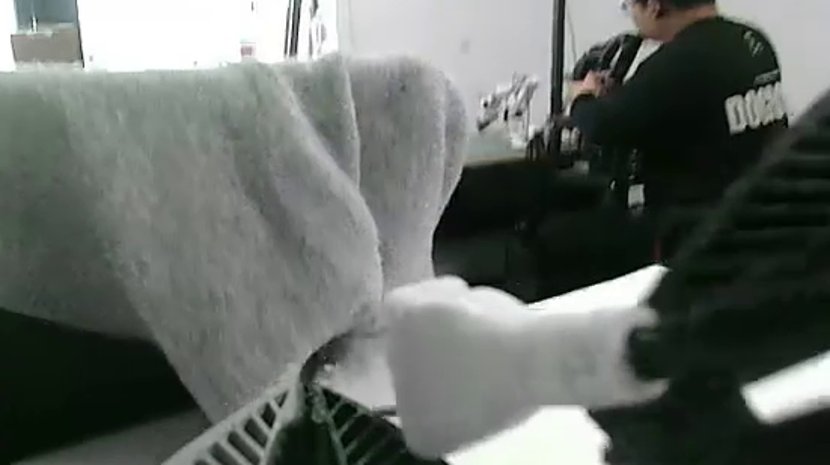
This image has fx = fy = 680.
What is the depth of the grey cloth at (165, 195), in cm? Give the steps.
True size ≈ 15.6 cm
Endpoints: (162, 72), (171, 365)
Size in pixels = √((171 − 162)² + (365 − 72)²) = 293 px
Depth = focal length × true size ÷ size in pixels = 680 × 15.6 ÷ 293 = 36.2 cm
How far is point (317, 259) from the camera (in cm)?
37.6
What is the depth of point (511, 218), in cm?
220.8
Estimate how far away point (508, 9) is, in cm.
289.8
